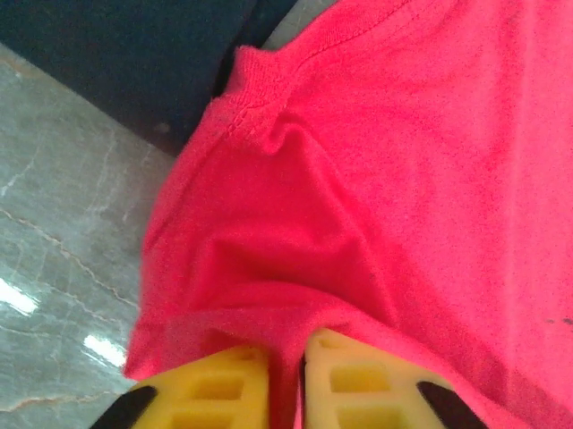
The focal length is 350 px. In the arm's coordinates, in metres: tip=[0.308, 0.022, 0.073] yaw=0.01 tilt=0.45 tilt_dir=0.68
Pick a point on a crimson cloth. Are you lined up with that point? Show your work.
Crimson cloth: pixel (403, 179)
Going straight down, the gripper lands at: (250, 294)
Offset right in the image ≈ 0.079 m
Offset up in the image ≈ 0.038 m
Image right, in the arm's axes = (cos(yaw), sin(yaw)) = (cos(0.01), sin(0.01)) = (1.000, 0.010)
Image up, in the arm's axes = (-sin(yaw), cos(yaw)) = (-0.010, 1.000)
Move = offset right × image right + offset up × image up = 0.079 × (1.000, 0.010) + 0.038 × (-0.010, 1.000) = (0.079, 0.039) m
New position = tip + move = (0.308, 0.022) + (0.079, 0.039) = (0.387, 0.061) m
Distance to move = √(0.079² + 0.039²) = 0.088 m
Lined up (within 0.02 m)? 0.088 ≥ 0.02, so no
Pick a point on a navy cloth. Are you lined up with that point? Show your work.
Navy cloth: pixel (134, 54)
Going straight down, the gripper lands at: (250, 294)
Offset right in the image ≈ -0.032 m
Offset up in the image ≈ 0.080 m
Image right, in the arm's axes = (cos(yaw), sin(yaw)) = (cos(0.01), sin(0.01)) = (1.000, 0.010)
Image up, in the arm's axes = (-sin(yaw), cos(yaw)) = (-0.010, 1.000)
Move = offset right × image right + offset up × image up = -0.032 × (1.000, 0.010) + 0.080 × (-0.010, 1.000) = (-0.033, 0.080) m
New position = tip + move = (0.308, 0.022) + (-0.033, 0.080) = (0.275, 0.102) m
Distance to move = √((-0.033)² + 0.080²) = 0.087 m
Lined up (within 0.02 m)? 0.087 ≥ 0.02, so no
